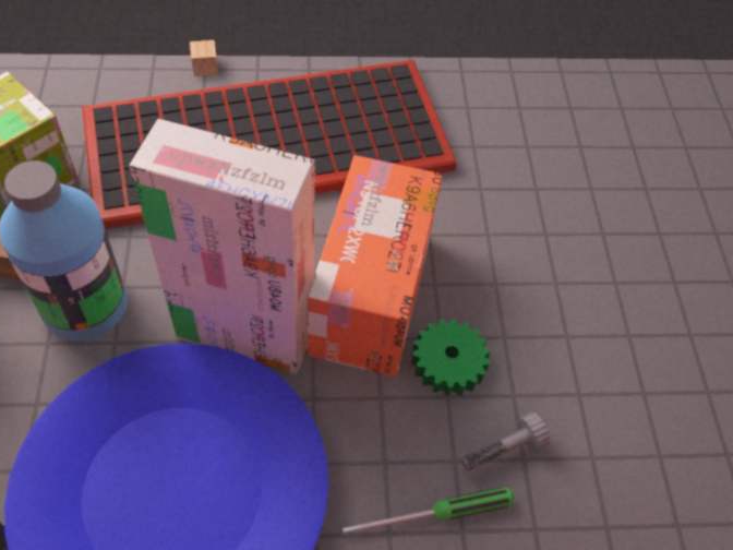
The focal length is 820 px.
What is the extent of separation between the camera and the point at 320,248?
0.655 meters

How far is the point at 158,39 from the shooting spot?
1868 millimetres

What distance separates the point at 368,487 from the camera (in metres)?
0.548

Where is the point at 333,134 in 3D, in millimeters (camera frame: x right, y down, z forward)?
(-28, -120, 700)

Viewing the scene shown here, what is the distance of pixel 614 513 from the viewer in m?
0.548

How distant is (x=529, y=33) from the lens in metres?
1.951

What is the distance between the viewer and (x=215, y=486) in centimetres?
53.9

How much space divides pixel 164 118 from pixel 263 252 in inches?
11.05

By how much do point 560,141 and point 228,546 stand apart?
0.446m

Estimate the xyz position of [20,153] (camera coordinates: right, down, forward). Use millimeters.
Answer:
(-260, -91, 613)

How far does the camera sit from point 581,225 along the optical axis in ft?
2.239

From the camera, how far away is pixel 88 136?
2.256ft

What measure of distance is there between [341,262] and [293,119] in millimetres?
207

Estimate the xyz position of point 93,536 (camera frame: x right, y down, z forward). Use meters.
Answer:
(-0.172, 0.165, 0.516)

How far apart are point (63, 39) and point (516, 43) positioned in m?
1.039

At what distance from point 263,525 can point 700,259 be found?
0.406m

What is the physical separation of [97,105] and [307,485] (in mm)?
386

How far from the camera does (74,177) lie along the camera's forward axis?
672mm
